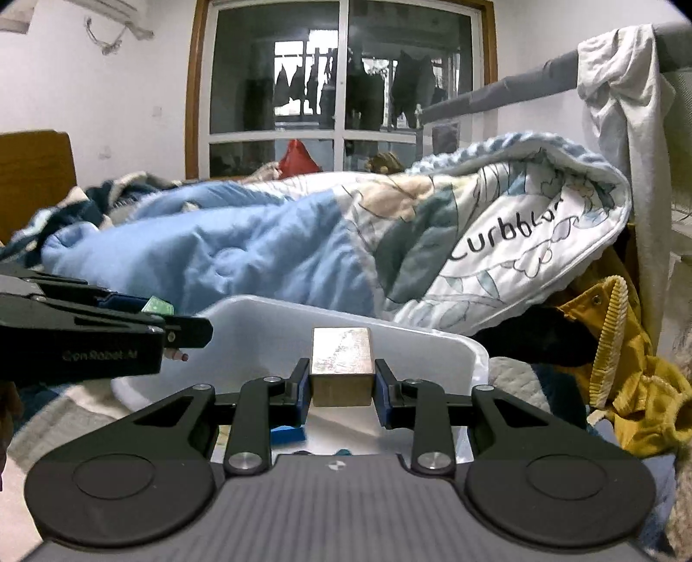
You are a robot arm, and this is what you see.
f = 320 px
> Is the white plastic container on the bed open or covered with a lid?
Open, without a lid.
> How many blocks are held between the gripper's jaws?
There is one block held between the gripper's jaws.
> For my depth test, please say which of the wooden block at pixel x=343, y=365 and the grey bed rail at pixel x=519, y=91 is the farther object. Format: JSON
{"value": "grey bed rail"}
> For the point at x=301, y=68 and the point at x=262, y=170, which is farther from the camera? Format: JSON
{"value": "point at x=301, y=68"}
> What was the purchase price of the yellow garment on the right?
The photo cannot show its price.
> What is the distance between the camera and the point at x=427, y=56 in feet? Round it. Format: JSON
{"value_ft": 7}
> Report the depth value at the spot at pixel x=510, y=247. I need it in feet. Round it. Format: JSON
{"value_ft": 1}
